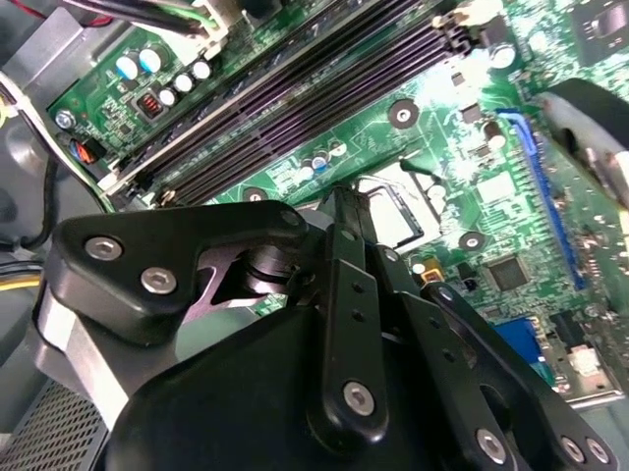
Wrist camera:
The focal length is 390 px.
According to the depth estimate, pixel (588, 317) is 0.213 m from the camera.
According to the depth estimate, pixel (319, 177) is 0.174 m from the camera.
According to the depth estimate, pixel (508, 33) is 0.133 m from the camera.
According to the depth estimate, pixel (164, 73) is 0.147 m from the camera.
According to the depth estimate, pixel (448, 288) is 0.123 m from the camera.
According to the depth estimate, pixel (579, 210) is 0.126 m from the camera.
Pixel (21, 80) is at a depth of 0.159 m.
